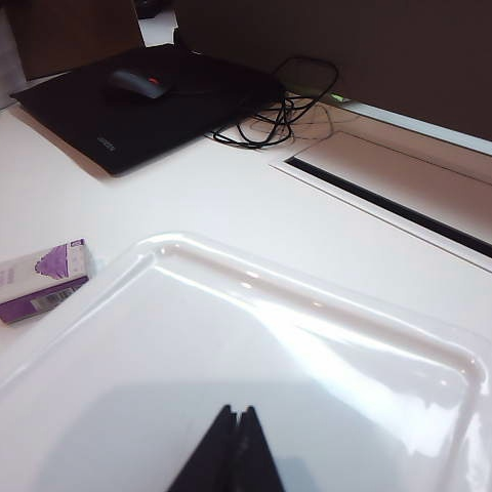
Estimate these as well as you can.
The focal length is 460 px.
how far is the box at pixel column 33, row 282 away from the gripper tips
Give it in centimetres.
33.1
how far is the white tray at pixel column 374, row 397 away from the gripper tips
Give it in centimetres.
21.2
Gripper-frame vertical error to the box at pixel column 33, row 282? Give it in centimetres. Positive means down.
13.6
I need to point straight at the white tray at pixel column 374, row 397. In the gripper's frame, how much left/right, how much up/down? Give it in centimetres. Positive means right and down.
(6.2, 15.0)
